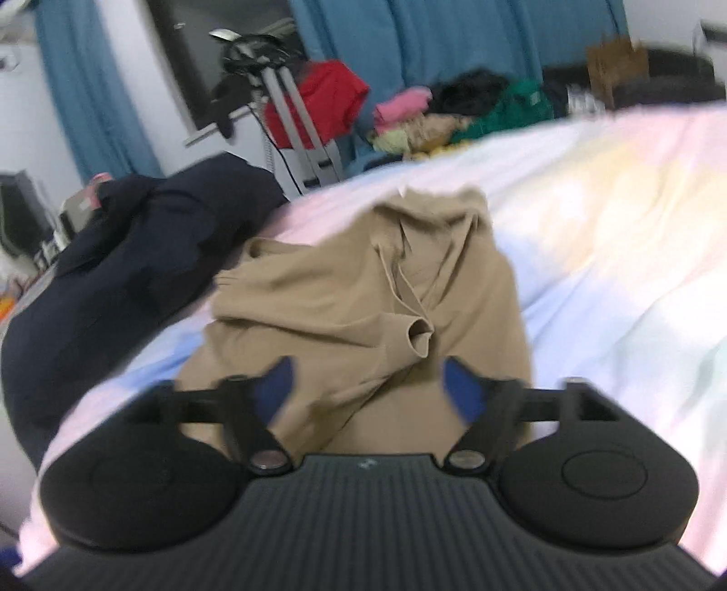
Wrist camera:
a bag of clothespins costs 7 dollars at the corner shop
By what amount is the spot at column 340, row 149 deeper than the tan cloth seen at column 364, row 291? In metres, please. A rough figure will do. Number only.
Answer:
1.08
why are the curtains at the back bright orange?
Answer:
they're not, they're blue
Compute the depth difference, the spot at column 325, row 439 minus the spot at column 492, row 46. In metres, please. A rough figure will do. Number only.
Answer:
-1.02
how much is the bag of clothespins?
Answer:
7 dollars
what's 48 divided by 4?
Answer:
12
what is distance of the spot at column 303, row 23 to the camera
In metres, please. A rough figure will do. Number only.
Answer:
1.09
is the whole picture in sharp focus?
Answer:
no, the gripper up close and parts of the background look blurry.
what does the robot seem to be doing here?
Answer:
handling or folding laundry
